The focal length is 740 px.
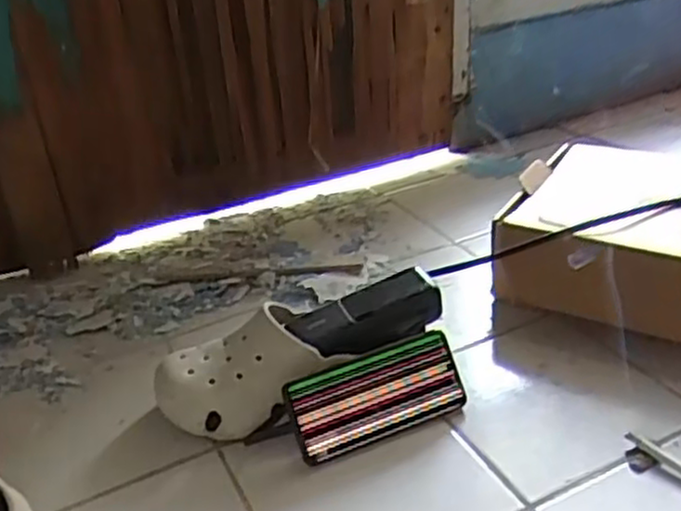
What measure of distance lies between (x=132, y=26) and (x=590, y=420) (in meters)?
0.669

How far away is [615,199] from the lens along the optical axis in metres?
1.077

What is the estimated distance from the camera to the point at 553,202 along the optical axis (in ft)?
3.320

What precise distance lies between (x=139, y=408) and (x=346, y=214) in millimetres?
483

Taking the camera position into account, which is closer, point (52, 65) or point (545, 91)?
point (52, 65)

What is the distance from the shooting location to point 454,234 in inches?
40.34

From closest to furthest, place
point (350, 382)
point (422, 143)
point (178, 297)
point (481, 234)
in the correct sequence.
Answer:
point (350, 382) → point (178, 297) → point (481, 234) → point (422, 143)

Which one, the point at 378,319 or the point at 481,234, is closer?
the point at 378,319

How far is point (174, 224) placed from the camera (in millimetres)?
1088

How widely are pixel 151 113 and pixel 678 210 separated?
704 mm

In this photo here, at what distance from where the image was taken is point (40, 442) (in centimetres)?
71.2

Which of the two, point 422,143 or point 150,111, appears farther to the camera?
point 422,143

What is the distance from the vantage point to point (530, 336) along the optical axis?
801mm

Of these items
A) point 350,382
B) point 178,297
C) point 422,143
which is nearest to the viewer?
point 350,382

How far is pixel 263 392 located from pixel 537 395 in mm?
266

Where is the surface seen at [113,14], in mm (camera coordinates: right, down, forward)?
(-264, -281, 849)

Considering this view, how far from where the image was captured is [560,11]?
1.318 meters

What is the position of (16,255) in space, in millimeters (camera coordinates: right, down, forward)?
(-514, 1, 1150)

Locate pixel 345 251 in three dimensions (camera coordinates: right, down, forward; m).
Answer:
(0.006, -0.006, 1.007)

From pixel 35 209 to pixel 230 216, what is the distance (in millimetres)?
302

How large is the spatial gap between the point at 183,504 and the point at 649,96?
1.214 meters

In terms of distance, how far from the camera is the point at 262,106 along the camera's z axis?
1107 millimetres

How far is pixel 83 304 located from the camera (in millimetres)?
924
